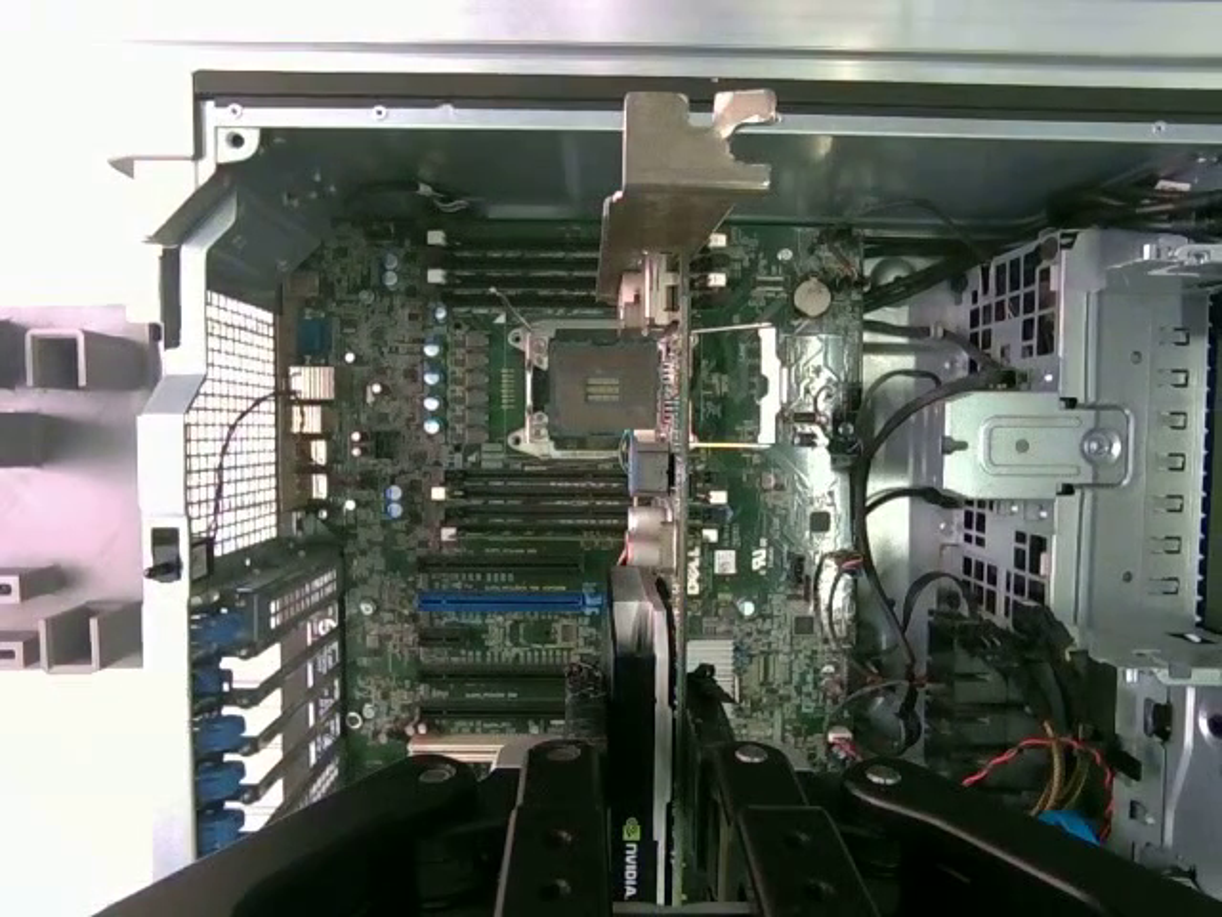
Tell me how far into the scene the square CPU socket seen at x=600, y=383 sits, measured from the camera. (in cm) 41.0 cm.
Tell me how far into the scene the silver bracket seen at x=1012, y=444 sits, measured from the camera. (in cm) 33.7 cm.
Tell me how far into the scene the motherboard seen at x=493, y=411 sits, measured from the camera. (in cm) 41.1 cm.
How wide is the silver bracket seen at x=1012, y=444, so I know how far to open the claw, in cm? 4.8 cm.
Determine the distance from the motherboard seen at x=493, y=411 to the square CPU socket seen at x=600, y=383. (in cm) 6.0 cm.
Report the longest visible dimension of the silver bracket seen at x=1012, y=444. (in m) 0.086 m.
